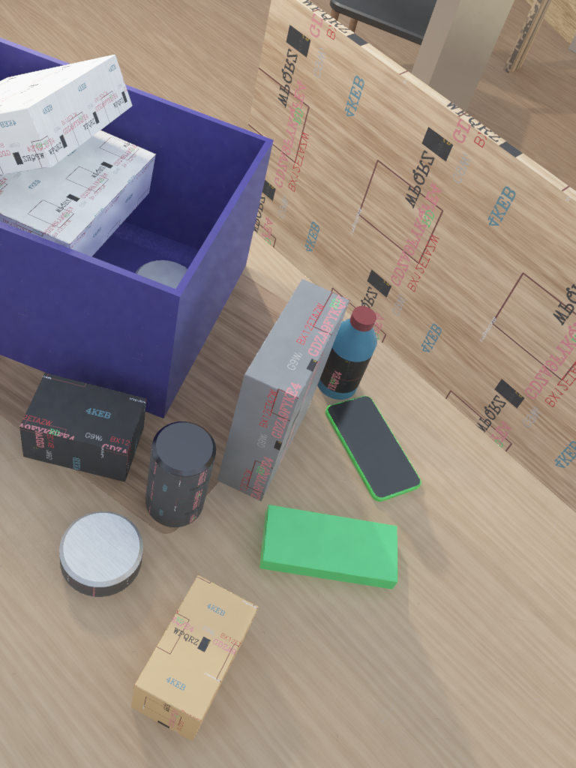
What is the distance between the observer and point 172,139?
101.4 centimetres

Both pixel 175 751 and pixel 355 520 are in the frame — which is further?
pixel 355 520

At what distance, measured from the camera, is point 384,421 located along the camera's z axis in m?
1.018

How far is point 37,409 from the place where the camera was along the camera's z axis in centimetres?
86.0

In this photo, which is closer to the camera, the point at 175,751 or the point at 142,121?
the point at 175,751

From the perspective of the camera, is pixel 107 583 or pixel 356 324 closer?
pixel 107 583

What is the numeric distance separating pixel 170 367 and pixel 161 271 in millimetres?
223

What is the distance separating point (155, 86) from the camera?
284.9 centimetres

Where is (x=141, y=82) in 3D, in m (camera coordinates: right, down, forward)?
(-0.532, -1.096, 2.848)

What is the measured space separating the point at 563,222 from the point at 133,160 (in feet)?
2.007

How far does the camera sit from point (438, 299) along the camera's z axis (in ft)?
4.528

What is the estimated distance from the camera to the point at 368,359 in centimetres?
98.1

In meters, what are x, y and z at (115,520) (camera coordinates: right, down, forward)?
(-0.183, 0.145, 0.832)

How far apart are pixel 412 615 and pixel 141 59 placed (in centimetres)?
262.1

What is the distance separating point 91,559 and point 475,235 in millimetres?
793

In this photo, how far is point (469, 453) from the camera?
102.5 cm

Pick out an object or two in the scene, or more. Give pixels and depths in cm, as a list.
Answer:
- can [100, 553]: 80.7 cm
- phone [373, 448]: 98.8 cm

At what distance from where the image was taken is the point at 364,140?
1.326 m
